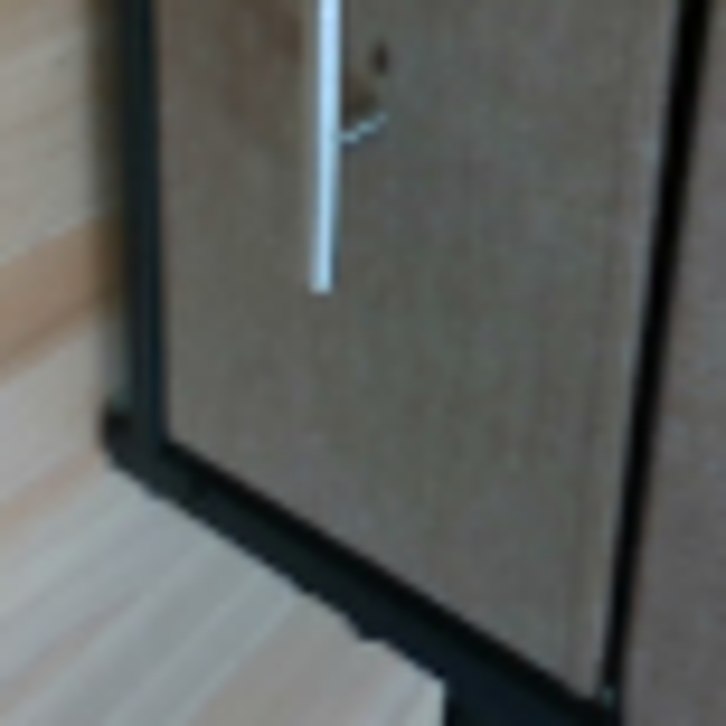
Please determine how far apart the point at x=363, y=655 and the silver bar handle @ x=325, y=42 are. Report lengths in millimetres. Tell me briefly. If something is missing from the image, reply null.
The Euclidean distance from the point at x=363, y=655 to the silver bar handle @ x=325, y=42 measures 422 millimetres.

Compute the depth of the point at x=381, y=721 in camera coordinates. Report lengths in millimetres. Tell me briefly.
The point at x=381, y=721 has a depth from the camera of 791 millimetres.

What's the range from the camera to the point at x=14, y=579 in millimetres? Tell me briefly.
Measured from the camera, the point at x=14, y=579 is 483 millimetres away.

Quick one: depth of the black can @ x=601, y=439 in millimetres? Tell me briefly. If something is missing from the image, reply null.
null

